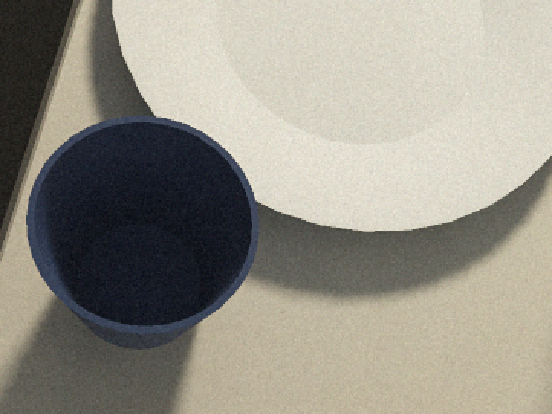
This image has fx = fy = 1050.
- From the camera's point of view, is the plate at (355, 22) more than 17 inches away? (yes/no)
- Yes.
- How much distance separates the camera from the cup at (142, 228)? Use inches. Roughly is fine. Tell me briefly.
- Approximately 20 inches.
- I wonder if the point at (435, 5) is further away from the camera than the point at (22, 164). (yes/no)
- No.
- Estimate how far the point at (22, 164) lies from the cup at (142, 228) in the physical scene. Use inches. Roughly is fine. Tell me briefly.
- Estimated: 31 inches.
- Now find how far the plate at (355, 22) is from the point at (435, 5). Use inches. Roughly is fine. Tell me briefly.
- Just about 2 inches.
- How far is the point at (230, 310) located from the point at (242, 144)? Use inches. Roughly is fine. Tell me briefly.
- approx 3 inches
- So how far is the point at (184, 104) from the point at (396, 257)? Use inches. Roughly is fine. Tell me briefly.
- I'd say 5 inches.
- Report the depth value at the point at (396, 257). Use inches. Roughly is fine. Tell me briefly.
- The camera is 21 inches from the point at (396, 257).
